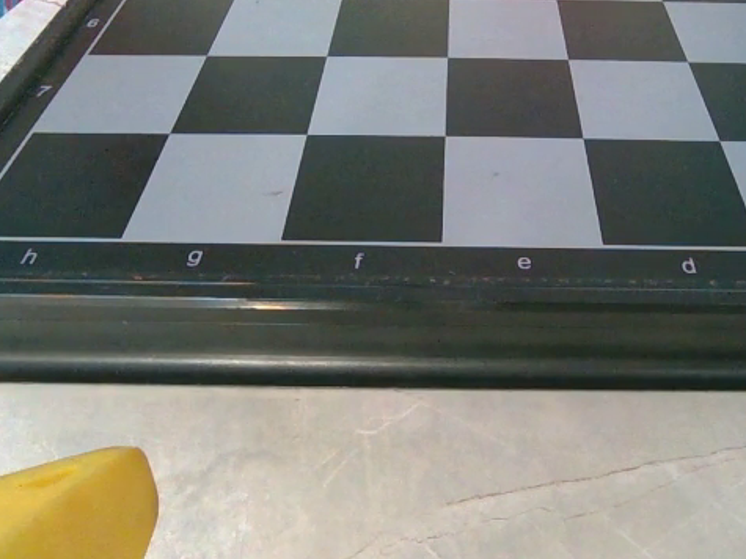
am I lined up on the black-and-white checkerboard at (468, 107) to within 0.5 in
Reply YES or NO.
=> NO
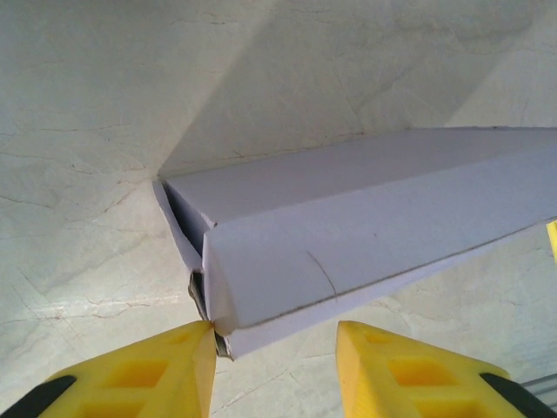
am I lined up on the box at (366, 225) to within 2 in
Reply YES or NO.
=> YES
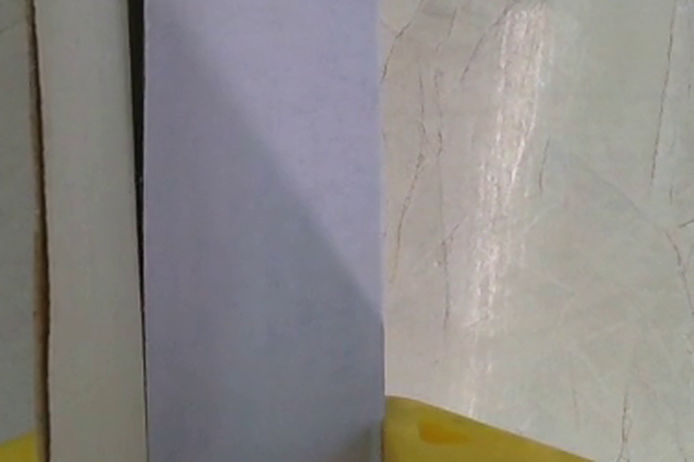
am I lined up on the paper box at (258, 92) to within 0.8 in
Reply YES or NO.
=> NO
